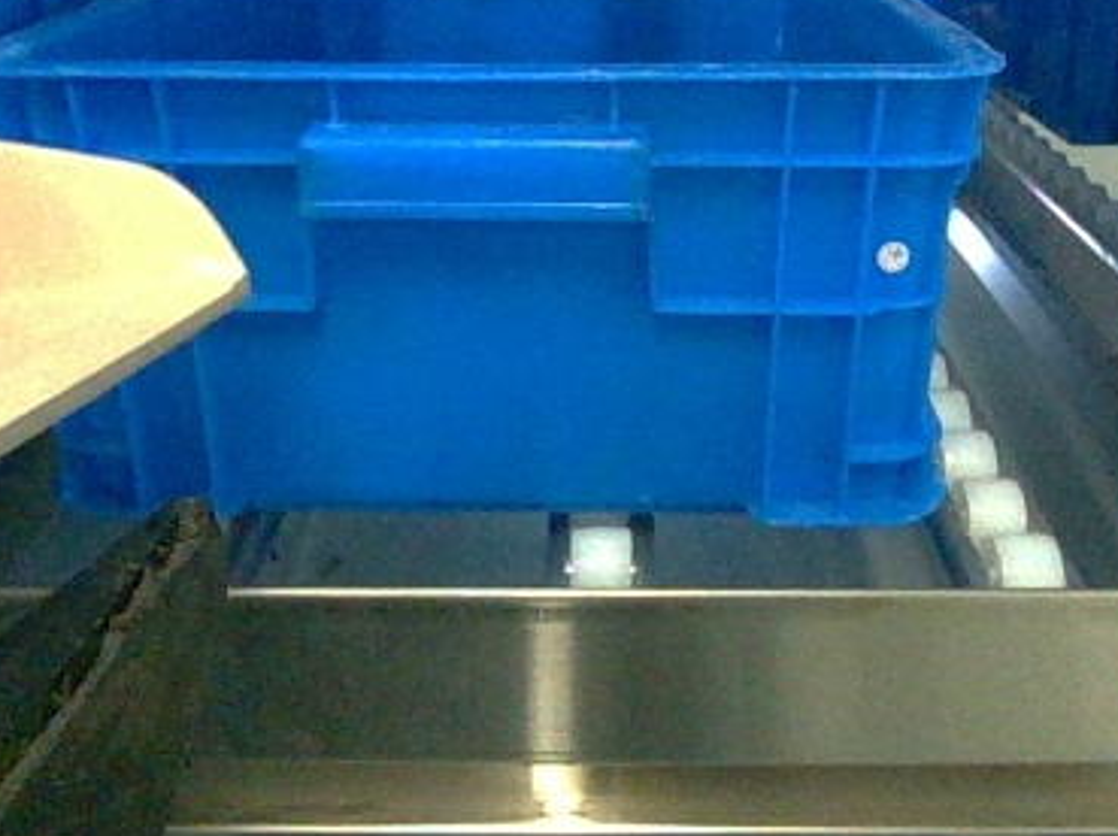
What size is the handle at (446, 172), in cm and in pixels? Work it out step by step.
Real span ≈ 10.2 cm
Edges: (301, 171), (646, 175)
Apparent span = sqrt((646 - 301)^2 + (175 - 171)^2) = 345 px
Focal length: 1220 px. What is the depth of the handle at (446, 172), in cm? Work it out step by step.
Depth = focal length * real span / apparent span = 1220 * 10.2 / 345 = 36.1 cm
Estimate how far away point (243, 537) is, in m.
0.427
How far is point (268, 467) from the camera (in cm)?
41.7
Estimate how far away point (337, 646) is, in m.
0.363
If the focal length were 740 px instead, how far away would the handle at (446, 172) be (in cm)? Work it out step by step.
Depth = focal length * real span / apparent span = 740 * 10.2 / 345 = 21.9 cm
